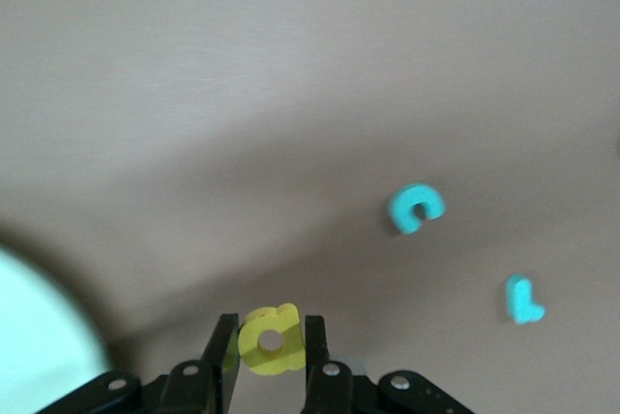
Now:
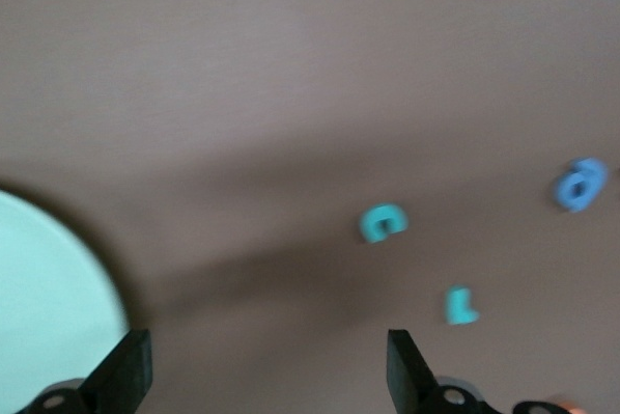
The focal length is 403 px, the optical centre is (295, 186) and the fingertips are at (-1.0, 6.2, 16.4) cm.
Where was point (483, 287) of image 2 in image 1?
[547, 275]
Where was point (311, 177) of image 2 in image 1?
[321, 161]
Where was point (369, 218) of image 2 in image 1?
[399, 204]
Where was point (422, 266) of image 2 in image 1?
[470, 255]
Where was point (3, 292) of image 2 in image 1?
out of view
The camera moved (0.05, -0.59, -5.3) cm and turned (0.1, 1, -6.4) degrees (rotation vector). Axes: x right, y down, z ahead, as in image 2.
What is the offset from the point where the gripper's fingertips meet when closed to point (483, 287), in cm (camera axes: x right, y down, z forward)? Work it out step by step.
Same point in image 1: (547, 275)
Lens distortion: small
Without the rotation = (547, 275) rotated by (-0.1, -1, 6.4) degrees = (526, 302)
Disparity in x = 526 - 483 = 43 px
Pixels from centre = 526 - 295 = 231 px
Depth = (focal length × move right - pixels from centre × move ahead) / disparity = (403 × 0.05 - 231 × (-5.3)) / 43 = (20.15 - (-1224.3)) / 43 = 1244.45 / 43 = 28.9 cm
Right of the camera ≈ 13.6 cm
Down from the camera ≈ 7.3 cm
Offset = (right, down, depth) - fingertips = (13.6, 7.3, 28.9) - (-1.0, 6.2, 16.4) = (14.6, 1.1, 12.5) cm
Would closing now pinch that exact spot? no
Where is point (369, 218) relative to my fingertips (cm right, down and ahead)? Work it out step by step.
Same point in image 1: (399, 204)
Lens distortion: small
Without the rotation = (399, 204) rotated by (-0.1, -1, 6.4) degrees = (389, 216)
Disparity in x = 389 - 369 = 20 px
Pixels from centre = 389 - 295 = 94 px
Depth = (focal length × move right - pixels from centre × move ahead) / disparity = (403 × 0.05 - 94 × (-5.3)) / 20 = (20.15 - (-498.2)) / 20 = 518.35 / 20 = 25.9 cm
Right of the camera = (x - centre x) × depth / focal length = (369 - 295) × 25.9 / 403 = 4.8 cm
Down from the camera = (y - centre y) × depth / focal length = (218 - 186) × 25.9 / 403 = 2.1 cm
Offset = (right, down, depth) - fingertips = (4.8, 2.1, 25.9) - (-1.0, 6.2, 16.4) = (5.8, -4.1, 9.5) cm
Would closing now pinch that exact spot? no
